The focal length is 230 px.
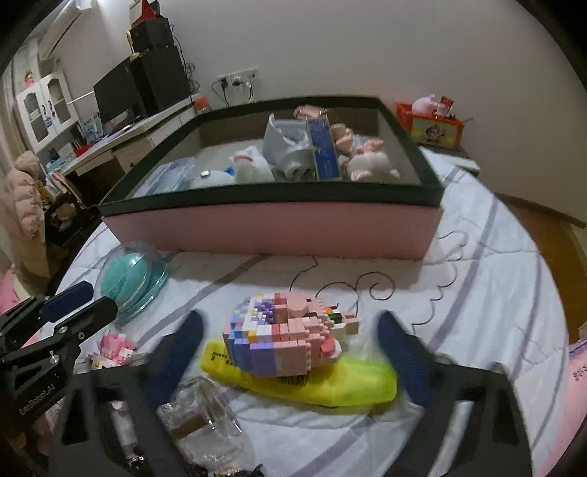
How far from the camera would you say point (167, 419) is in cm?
8.6

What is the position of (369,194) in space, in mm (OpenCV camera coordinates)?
(41, -29, 109)

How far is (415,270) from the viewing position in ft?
0.434

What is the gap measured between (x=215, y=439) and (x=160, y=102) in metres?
1.258

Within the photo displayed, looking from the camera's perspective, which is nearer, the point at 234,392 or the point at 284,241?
the point at 234,392

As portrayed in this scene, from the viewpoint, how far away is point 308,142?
0.178 metres

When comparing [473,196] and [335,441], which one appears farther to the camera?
[473,196]

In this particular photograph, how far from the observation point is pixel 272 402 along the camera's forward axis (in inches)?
3.80

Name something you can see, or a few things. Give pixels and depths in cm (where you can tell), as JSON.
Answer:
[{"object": "pastel brick model", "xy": [285, 333], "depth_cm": 8.4}, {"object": "clear dome case", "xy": [129, 275]}, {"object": "yellow packet", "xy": [312, 381], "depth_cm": 9.1}]

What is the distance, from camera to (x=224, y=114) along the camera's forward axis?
290 mm

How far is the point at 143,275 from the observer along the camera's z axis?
14.4 centimetres

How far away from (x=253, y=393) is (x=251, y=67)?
1.337m

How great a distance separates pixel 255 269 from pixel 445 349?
0.131 m

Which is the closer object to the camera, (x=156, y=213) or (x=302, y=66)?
(x=156, y=213)

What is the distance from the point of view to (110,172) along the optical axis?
1.695m

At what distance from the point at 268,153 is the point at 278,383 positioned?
0.184 meters

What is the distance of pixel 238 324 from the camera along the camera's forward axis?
0.302 feet

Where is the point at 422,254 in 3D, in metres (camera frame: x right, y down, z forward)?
(0.090, 0.002, 0.133)
